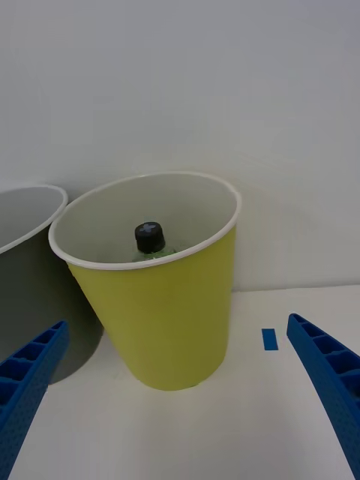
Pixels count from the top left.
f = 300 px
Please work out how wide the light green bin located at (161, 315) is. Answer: About 17.5 cm, judging by the image.
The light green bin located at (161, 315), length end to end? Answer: Probably 27.3 cm.
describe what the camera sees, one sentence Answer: A yellow-green bin with a black-capped bottle inside stands next to a dark gray bin on a white surface, with blue gripper fingers at the edges of the view.
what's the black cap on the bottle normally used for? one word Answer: Sealing
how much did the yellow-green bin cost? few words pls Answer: Can't tell from the photo.
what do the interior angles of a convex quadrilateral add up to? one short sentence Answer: They add up to 360 degrees.
